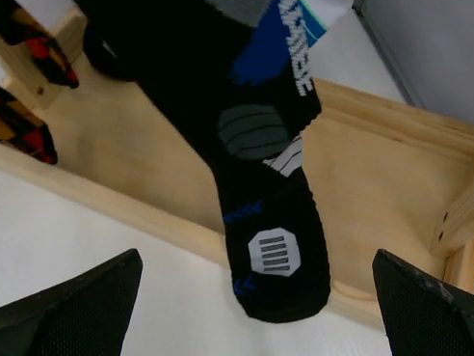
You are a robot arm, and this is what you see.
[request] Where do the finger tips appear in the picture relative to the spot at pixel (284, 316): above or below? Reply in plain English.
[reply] In the picture, the finger tips are above the spot at pixel (284, 316).
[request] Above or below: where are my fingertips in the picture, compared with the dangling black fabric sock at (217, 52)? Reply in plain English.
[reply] The fingertips appear below the dangling black fabric sock at (217, 52) in the picture.
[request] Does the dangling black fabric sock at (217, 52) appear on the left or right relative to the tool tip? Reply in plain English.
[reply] The lateral correction needed for the dangling black fabric sock at (217, 52) is to the left.
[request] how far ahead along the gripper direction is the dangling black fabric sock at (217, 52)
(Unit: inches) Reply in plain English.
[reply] Counting only the direction the gripper points, the dangling black fabric sock at (217, 52) is ahead of the jaw tips by 2.9 inches.
